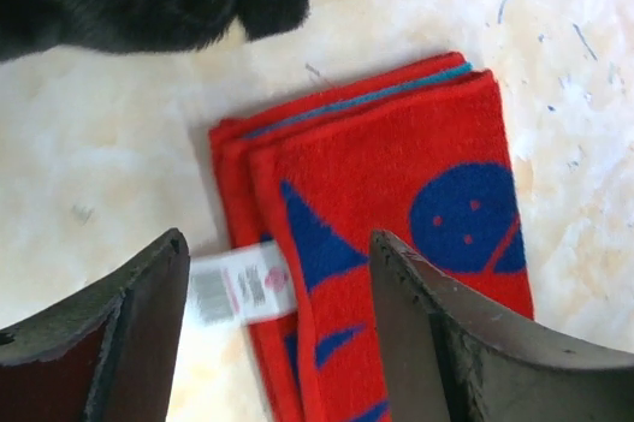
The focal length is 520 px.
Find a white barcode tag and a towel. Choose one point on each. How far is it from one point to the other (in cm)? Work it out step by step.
White barcode tag: at (238, 284), depth ~ 21.0 cm
Towel: at (377, 155), depth ~ 21.2 cm
Gap in the image plane ~ 7.6 cm
Depth gap = 21.2 - 21.0 = 0.2 cm
Distance = sqrt(gap in the image plane**2 + depth gap**2) = sqrt(7.6**2 + 0.2**2) = 7.6 cm
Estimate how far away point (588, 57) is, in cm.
26.0
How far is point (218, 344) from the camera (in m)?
0.211
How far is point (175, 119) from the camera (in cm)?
19.3
